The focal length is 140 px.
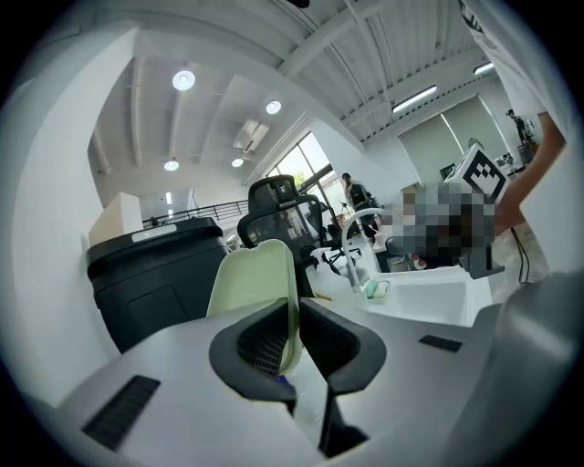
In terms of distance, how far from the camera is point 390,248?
180 mm

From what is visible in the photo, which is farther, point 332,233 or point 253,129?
point 253,129

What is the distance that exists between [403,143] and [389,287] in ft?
16.896

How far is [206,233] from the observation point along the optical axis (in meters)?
0.463

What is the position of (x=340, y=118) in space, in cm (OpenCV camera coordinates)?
(106.7, -250.3, 241.4)

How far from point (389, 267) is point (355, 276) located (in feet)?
2.688

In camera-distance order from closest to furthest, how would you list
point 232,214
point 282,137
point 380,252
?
1. point 380,252
2. point 282,137
3. point 232,214

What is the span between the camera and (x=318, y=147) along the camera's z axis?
480.9 centimetres

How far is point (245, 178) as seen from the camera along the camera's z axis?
21.697 feet

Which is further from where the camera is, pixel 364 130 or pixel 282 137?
pixel 282 137

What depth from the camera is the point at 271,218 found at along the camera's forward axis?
684 mm

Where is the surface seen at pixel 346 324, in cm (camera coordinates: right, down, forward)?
(2.9, 5.0, 6.4)

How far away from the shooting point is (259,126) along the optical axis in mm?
4406

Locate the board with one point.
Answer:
[255,283]

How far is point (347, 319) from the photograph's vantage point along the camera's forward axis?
68mm

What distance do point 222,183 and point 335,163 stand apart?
500.3 centimetres

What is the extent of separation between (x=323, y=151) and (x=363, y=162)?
5.040ft

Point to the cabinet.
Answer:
[151,273]

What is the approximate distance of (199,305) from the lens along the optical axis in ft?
1.178
